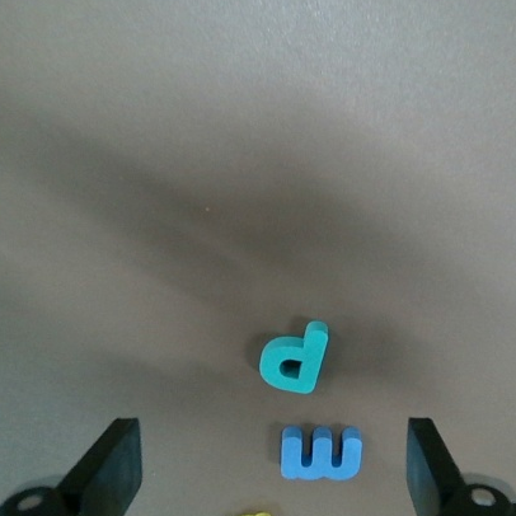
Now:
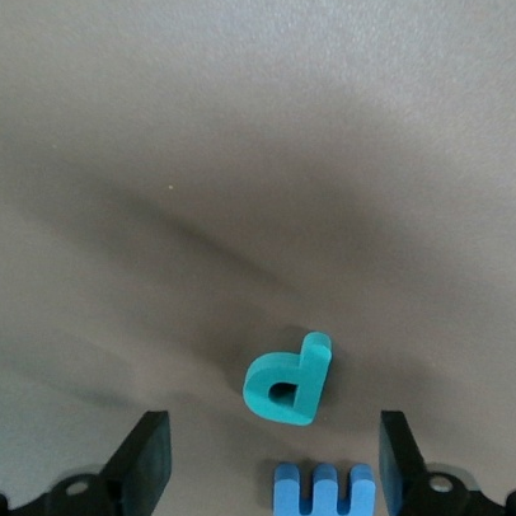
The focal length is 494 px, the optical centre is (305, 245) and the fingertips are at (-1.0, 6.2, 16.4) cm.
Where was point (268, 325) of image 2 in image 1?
[279, 314]
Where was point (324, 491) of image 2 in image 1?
[321, 447]
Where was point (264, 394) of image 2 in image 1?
[276, 368]
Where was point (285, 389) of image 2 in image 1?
[292, 365]
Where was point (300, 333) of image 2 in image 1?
[304, 321]
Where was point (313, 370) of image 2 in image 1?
[313, 351]
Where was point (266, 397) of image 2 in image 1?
[277, 370]
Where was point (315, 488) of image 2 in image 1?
[314, 445]
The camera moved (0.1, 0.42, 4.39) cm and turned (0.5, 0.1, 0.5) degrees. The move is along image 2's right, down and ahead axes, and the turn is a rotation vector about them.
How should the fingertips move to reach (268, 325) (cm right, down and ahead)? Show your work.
In image 1: (279, 314)
Lens distortion: small, but the parallax is too slight for a reliable depth
Depth by eye ≈ 16.1 cm
Right of the camera = (x - centre x) · depth / focal length = (268 - 305) · 16.1 / 494 = -1.2 cm
Down from the camera = (y - centre y) · depth / focal length = (325 - 245) · 16.1 / 494 = 2.6 cm
Offset = (right, down, depth) - fingertips = (-1.2, 2.6, 16.1) - (-1.0, 6.2, 16.4) = (-0.2, -3.6, -0.3) cm
If I closed now, would that point be between the fingertips? no
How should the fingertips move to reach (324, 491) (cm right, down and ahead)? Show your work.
In image 1: (321, 447)
Lens distortion: small
Without the rotation = (321, 447) rotated by (-0.5, -0.1, -0.5) degrees = (322, 452)
Parallax in y = 452 - 491 = -39 px
Pixels from centre = 452 - 245 = 207 px
Depth = (focal length · move down - pixels from centre · move ahead) / parallax = (494 · 0.42 - 207 · 4.39) / (-39) = (207.48 - 908.73) / (-39) = -701.25 / (-39) = 18.0 cm
Right of the camera = (x - centre x) · depth / focal length = (324 - 305) · 18.0 / 494 = 0.7 cm
Down from the camera = (y - centre y) · depth / focal length = (491 - 245) · 18.0 / 494 = 9.0 cm
Offset = (right, down, depth) - fingertips = (0.7, 9.0, 18.0) - (-1.0, 6.2, 16.4) = (1.7, 2.8, 1.6) cm
If I closed now, would that point be between the fingertips? no
